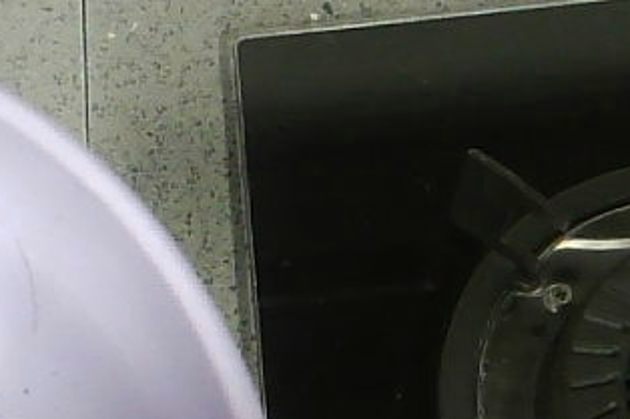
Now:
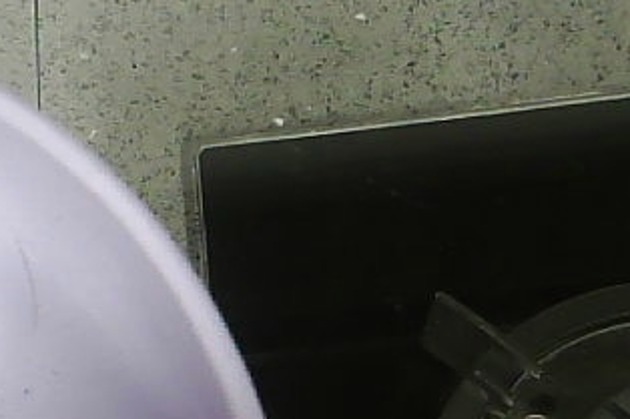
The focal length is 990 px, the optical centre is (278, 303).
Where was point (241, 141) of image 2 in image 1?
[278, 32]
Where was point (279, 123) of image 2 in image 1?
[315, 17]
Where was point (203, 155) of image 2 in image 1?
[241, 46]
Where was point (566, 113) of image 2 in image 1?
[593, 10]
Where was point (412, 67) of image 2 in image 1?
out of view
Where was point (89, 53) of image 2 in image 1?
out of view
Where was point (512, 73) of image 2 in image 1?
out of view
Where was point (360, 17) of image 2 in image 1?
out of view
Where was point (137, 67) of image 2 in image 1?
out of view
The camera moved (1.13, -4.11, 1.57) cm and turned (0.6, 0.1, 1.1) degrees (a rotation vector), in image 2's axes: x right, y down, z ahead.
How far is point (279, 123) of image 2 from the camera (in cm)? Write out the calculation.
Match in image 1: (315, 17)
Lens distortion: small
Without the rotation = (315, 17) rotated by (-0.6, -0.1, -1.1) degrees = (308, 28)
Disparity in y = 28 − 123 = -95 px
Pixels from centre = 28 − 303 = -275 px
Depth = (focal length × move down − pixels from centre × move ahead) / disparity = (990 × (-4.11) − (-275) × 1.57) / (-95) = (-4068.9 − (-431.75)) / (-95) = -3637.15 / (-95) = 38.3 cm
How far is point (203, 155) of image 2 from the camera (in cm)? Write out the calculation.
Match in image 1: (241, 46)
Lens distortion: small
Without the rotation = (241, 46) rotated by (-0.6, -0.1, -1.1) degrees = (235, 58)
Disparity in y = 58 − 155 = -97 px
Pixels from centre = 58 − 303 = -245 px
Depth = (focal length × move down − pixels from centre × move ahead) / disparity = (990 × (-4.11) − (-245) × 1.57) / (-97) = (-4068.9 − (-384.65)) / (-97) = -3684.25 / (-97) = 38.0 cm
